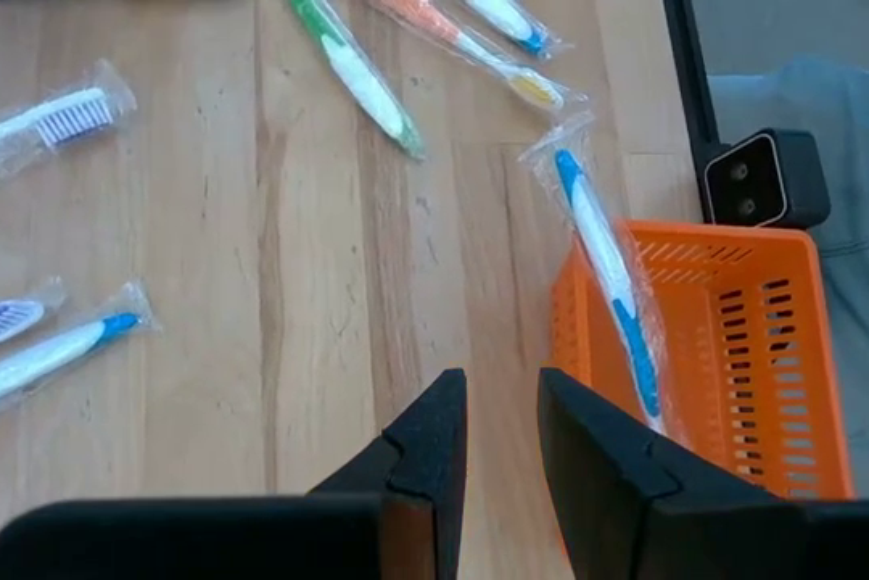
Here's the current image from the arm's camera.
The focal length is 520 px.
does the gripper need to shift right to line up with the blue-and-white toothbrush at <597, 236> yes
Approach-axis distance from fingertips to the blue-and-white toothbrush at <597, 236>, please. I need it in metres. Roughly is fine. 0.09
